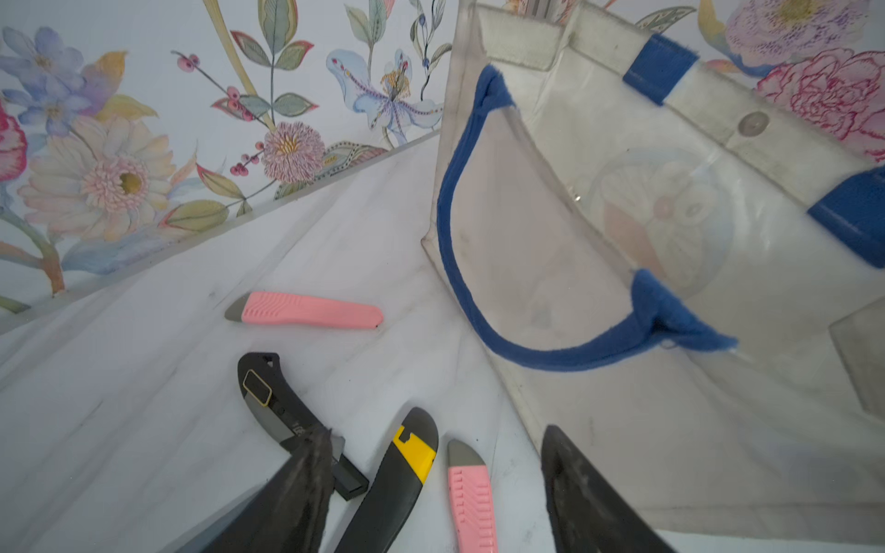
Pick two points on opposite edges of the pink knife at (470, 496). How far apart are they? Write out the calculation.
Actual size ≈ 3.5 cm
Endpoints: (449, 499), (492, 494)
Apparent size = √((492 − 449)² + (499 − 494)²) = 43 px
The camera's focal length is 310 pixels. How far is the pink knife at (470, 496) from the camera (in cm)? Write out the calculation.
Depth = focal length × actual size ÷ apparent size = 310 × 3.5 ÷ 43 = 25.2 cm
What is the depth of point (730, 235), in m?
0.200
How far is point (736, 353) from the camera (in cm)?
10.1
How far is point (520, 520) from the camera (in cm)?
25.6
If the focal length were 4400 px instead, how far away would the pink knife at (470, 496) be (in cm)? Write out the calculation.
Depth = focal length × actual size ÷ apparent size = 4400 × 3.5 ÷ 43 = 358.1 cm
